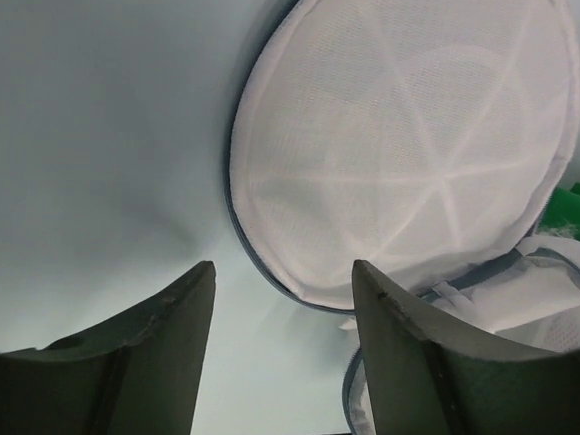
[request] Judge whether the spot at pixel (248, 216) lies more than 20cm away from the camera.
[reply] no
[request] Which one's further back, the spot at pixel (54, 381) or the spot at pixel (253, 88)? Reply in plain English.
[reply] It would be the spot at pixel (253, 88).
[request] Tell me: the spot at pixel (440, 412) or the spot at pixel (332, 282), which is nearer the camera? Reply in plain English.
[reply] That would be the spot at pixel (440, 412).
[request] At what distance from the camera does the spot at pixel (228, 102) appear in centimetres? Reply in plain English.
[reply] It's roughly 12.7cm from the lens.
[request] At what distance from the camera does the spot at pixel (452, 408) appear in centimetres? Reply in plain English.
[reply] 6.1cm or so.
[request] For the log: distance between the spot at pixel (440, 412) and the spot at pixel (332, 282) in centimetres? Reply in plain English.
[reply] Around 12.4cm.
[request] For the log: distance between the spot at pixel (228, 102) and the spot at pixel (248, 216) in centimetres? Reply in plain English.
[reply] Somewhere around 4.3cm.
[request] What distance is there between the spot at pixel (452, 408) and the spot at pixel (253, 88) in centimetres? Reply in plain English.
[reply] Looks like 10.1cm.
